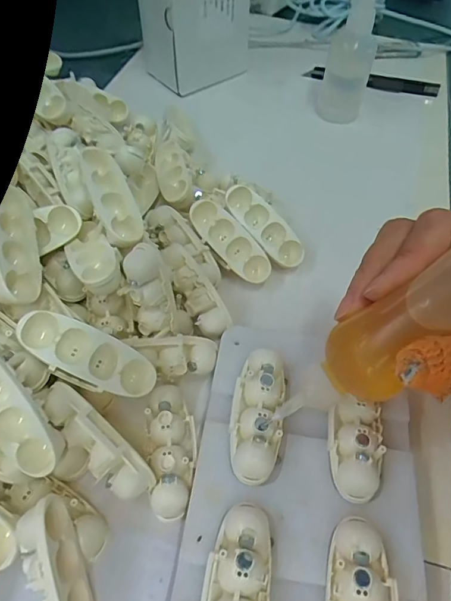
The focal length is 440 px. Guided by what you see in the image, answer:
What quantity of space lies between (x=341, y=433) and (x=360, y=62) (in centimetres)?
30.4

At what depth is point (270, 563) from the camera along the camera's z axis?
7.02 inches

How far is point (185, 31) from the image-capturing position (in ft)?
1.214

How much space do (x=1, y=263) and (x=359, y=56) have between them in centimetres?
31.2

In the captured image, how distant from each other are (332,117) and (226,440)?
0.334 meters

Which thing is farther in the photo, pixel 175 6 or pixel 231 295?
pixel 175 6

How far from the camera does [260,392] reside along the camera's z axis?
209 millimetres

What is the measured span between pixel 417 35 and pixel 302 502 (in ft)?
1.805

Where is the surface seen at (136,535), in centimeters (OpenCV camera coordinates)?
(-4.0, 10.5, 20.2)

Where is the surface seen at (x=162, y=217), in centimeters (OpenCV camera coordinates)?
(-4.0, -5.3, 28.1)

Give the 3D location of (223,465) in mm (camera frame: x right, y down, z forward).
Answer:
(-1, 74, 200)

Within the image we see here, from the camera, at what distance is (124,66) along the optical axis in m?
0.471

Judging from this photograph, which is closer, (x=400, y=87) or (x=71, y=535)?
(x=71, y=535)

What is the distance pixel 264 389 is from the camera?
8.20 inches

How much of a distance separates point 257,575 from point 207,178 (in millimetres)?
255

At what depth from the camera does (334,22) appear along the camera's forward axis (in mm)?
487

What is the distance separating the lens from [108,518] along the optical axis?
207 mm

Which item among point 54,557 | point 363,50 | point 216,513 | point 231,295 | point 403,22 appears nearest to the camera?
point 54,557

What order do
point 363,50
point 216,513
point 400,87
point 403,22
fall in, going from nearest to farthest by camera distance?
point 216,513, point 363,50, point 400,87, point 403,22

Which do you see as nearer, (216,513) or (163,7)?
(216,513)

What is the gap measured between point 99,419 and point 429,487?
16.0 centimetres

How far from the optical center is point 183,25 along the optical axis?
14.36 inches

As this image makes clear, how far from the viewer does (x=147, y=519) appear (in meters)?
0.206
